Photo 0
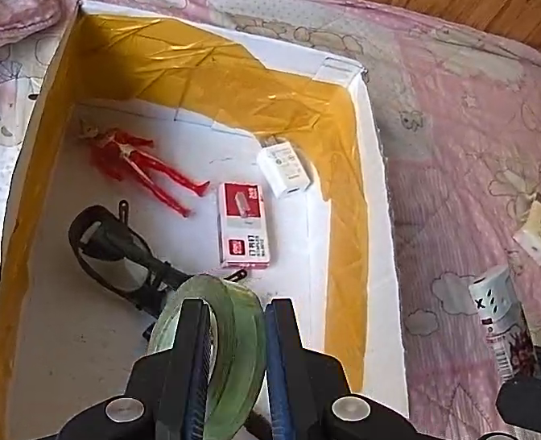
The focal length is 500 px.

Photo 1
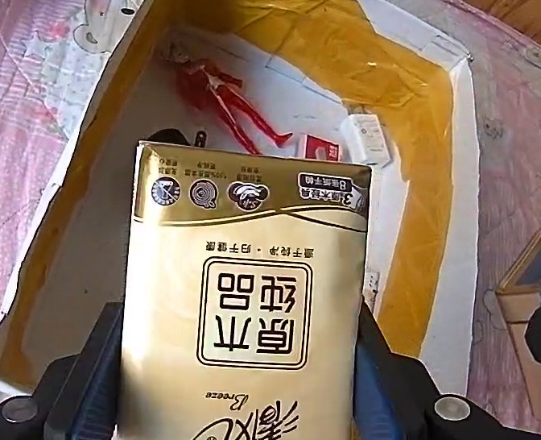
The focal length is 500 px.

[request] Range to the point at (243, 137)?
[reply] 37.5cm
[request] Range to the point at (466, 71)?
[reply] 34.2cm
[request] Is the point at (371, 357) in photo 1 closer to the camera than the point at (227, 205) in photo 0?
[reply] yes
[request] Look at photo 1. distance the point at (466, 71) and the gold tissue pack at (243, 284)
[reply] 31.0cm
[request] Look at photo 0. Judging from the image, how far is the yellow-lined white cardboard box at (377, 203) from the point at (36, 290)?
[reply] 24.4cm
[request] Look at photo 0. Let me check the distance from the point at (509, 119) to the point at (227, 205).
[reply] 45.0cm
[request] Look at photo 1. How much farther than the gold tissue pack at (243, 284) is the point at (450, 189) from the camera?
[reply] 21.4cm
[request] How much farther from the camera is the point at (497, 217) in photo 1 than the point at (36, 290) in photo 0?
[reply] 14.5cm
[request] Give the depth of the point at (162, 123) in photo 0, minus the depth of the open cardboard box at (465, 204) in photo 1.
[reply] 12.7cm
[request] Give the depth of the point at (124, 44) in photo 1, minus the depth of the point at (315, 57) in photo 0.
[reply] -10.9cm
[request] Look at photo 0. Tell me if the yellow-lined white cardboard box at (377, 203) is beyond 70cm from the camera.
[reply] no
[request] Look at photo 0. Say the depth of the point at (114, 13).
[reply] 31.5cm
